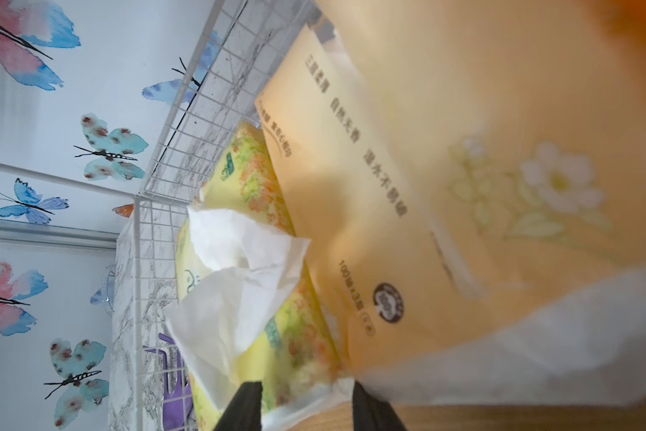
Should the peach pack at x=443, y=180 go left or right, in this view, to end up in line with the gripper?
left

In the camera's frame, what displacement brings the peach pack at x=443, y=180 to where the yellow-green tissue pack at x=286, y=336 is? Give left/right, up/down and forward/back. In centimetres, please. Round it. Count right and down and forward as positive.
(-4, 5, 3)

